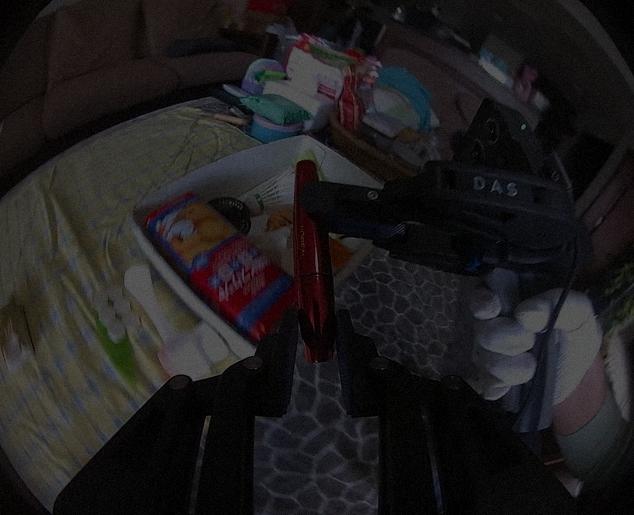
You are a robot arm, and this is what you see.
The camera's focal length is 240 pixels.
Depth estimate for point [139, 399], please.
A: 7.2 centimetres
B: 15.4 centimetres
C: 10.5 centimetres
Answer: B: 15.4 centimetres
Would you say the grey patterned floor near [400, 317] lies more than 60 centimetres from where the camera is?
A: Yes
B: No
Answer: B: No
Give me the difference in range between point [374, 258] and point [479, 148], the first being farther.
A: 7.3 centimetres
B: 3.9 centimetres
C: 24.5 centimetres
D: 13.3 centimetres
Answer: C: 24.5 centimetres
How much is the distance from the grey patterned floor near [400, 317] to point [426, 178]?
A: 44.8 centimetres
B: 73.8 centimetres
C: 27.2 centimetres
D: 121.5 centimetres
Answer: C: 27.2 centimetres
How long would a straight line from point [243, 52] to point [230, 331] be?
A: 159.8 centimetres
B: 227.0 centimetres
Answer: A: 159.8 centimetres
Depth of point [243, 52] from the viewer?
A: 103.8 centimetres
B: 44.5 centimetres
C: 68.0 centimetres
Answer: A: 103.8 centimetres
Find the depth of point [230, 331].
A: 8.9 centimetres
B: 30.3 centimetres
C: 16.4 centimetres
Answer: C: 16.4 centimetres
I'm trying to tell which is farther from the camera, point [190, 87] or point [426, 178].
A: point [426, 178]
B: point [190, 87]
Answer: B: point [190, 87]
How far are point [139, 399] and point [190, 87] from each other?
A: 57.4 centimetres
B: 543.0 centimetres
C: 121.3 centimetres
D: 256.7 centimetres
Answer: C: 121.3 centimetres
